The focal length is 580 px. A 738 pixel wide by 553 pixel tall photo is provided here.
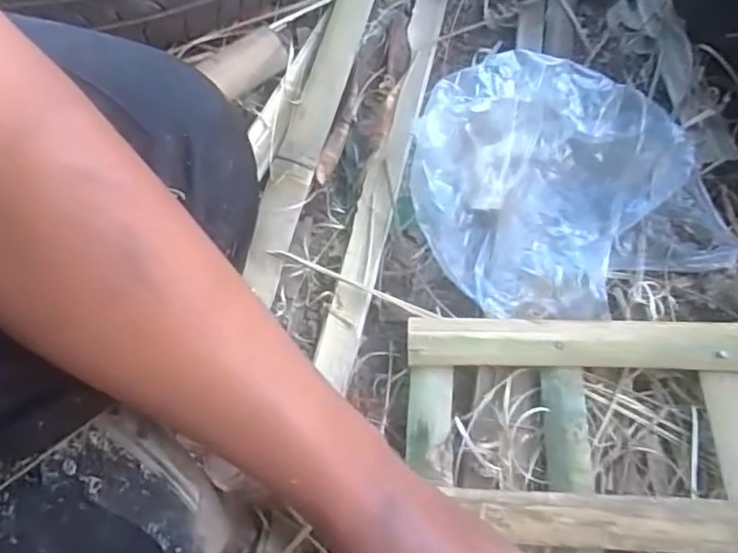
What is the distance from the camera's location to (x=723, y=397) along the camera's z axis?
35.5 centimetres

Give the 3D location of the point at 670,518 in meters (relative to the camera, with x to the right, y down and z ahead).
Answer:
(0.164, 0.132, 0.315)

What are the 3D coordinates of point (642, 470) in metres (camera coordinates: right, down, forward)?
(0.166, 0.118, 0.351)

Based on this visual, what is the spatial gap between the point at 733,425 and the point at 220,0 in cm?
46.5

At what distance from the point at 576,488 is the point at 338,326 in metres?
0.18

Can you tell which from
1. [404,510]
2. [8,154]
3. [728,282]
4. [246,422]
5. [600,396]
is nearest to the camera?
[8,154]

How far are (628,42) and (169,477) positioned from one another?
19.46 inches

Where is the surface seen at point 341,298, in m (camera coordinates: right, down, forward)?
(-0.019, 0.015, 0.415)

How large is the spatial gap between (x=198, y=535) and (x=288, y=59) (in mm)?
362

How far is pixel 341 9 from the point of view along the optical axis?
50.8 cm

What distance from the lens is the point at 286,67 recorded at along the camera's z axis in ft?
1.57

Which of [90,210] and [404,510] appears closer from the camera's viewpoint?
[90,210]

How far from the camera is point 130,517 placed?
0.907 ft

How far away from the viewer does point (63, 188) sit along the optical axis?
0.634 feet

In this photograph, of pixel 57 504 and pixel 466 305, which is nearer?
pixel 57 504

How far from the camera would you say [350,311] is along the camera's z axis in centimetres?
40.9

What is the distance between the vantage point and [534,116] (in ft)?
1.37

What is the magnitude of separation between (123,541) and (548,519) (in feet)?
0.73

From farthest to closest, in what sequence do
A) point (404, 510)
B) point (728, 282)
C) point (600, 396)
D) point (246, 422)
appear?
point (728, 282) > point (600, 396) > point (404, 510) > point (246, 422)

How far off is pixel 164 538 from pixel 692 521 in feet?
0.90

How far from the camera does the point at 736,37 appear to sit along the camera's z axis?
1.332ft

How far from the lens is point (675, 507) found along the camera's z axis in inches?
12.53

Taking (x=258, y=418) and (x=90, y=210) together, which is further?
(x=258, y=418)
